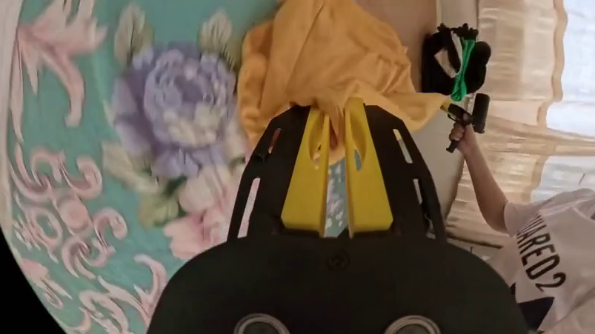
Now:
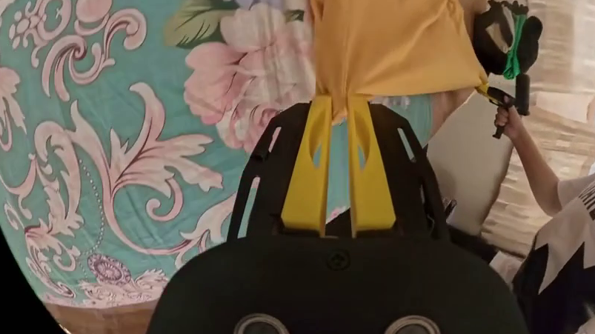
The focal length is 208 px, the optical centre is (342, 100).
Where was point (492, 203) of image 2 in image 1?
[451, 202]
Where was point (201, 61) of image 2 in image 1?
[176, 228]
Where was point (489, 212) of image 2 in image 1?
[450, 209]
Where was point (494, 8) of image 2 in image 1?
[443, 34]
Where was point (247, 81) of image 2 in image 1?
[214, 227]
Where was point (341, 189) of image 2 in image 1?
hidden
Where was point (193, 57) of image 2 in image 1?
[168, 227]
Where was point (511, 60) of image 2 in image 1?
[459, 84]
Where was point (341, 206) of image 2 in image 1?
hidden
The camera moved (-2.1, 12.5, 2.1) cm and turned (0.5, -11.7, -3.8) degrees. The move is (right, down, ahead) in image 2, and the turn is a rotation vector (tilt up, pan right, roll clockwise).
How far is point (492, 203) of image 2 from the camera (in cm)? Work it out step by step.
Match in image 1: (451, 202)
Lens distortion: too large to triangulate
Depth by eye ≈ 123.9 cm
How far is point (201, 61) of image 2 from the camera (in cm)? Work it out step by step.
Match in image 1: (176, 228)
Lens distortion: too large to triangulate
Depth by eye ≈ 12.3 cm
